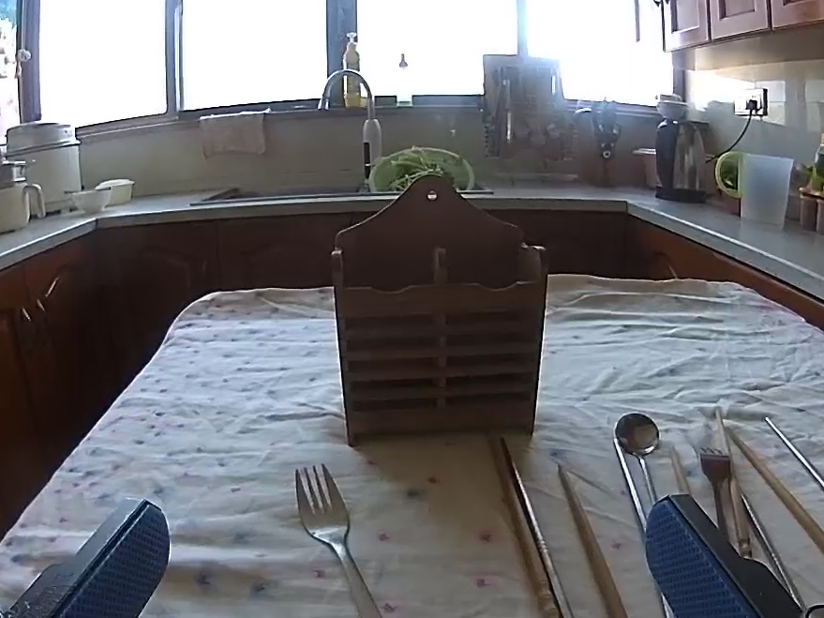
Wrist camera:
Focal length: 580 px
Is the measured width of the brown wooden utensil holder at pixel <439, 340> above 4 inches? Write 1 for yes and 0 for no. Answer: 1
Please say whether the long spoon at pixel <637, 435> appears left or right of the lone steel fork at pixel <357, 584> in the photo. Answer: Right.
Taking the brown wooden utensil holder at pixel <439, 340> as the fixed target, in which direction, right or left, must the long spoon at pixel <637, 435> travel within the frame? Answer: Left.
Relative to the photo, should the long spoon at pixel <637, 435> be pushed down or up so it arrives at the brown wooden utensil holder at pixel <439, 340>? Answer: Up.
